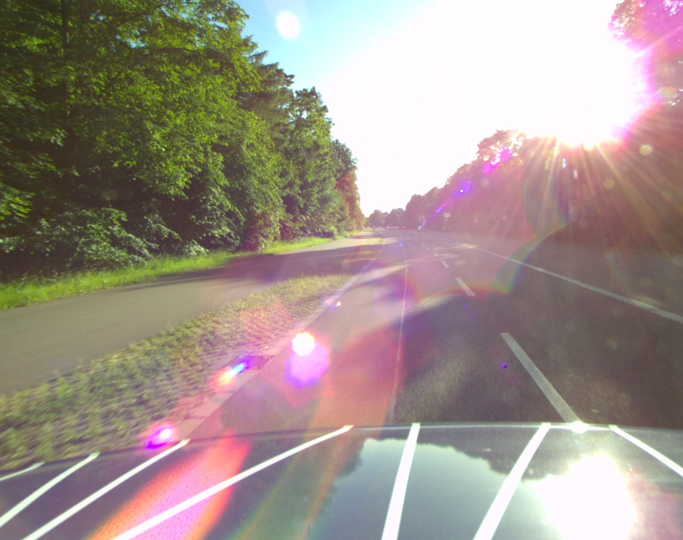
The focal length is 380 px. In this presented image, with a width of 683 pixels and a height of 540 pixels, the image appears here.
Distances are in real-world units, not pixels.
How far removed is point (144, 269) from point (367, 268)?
25.6 feet

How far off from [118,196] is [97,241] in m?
3.78

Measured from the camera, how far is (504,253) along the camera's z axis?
779 inches

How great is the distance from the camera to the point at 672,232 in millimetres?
19185

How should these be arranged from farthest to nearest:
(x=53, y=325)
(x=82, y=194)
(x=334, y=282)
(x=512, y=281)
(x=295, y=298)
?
(x=82, y=194)
(x=334, y=282)
(x=512, y=281)
(x=295, y=298)
(x=53, y=325)

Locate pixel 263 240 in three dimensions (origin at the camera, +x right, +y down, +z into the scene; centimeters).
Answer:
(-404, -173, 2251)

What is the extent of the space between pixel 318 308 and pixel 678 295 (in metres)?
8.00

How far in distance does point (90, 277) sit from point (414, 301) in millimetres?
9531

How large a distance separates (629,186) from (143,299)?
26.7 meters

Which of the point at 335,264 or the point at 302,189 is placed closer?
the point at 335,264

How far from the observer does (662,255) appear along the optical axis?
1593 cm

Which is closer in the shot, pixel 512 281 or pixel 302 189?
pixel 512 281

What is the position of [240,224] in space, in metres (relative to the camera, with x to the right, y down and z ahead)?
(-5.06, -2.49, 21.74)

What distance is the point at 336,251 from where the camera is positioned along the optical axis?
2637 centimetres

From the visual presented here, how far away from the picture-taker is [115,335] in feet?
23.3

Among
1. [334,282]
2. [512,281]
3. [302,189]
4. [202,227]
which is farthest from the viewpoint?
[302,189]

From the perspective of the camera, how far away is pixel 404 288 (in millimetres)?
10220

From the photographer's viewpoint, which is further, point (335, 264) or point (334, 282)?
point (335, 264)

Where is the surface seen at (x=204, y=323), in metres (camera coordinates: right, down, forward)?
(-2.29, 0.90, 7.53)

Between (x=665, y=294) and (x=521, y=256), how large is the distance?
10742 millimetres

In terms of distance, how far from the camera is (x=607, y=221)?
2647cm

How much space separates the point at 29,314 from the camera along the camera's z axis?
29.6ft

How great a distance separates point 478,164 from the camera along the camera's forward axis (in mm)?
62884
